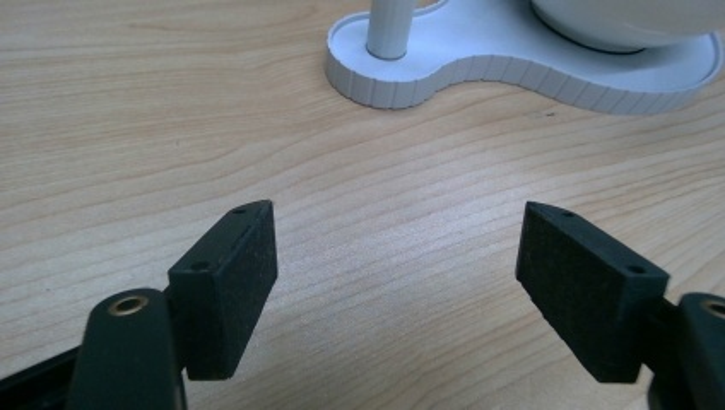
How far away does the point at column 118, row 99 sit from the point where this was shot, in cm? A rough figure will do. Around 16 cm
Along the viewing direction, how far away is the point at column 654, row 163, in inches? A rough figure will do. Around 7 in
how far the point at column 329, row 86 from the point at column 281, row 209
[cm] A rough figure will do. Around 7 cm
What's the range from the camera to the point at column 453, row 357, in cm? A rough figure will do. Around 12 cm
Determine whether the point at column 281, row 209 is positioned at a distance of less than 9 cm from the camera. No
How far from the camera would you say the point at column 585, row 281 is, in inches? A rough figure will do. Around 3 in
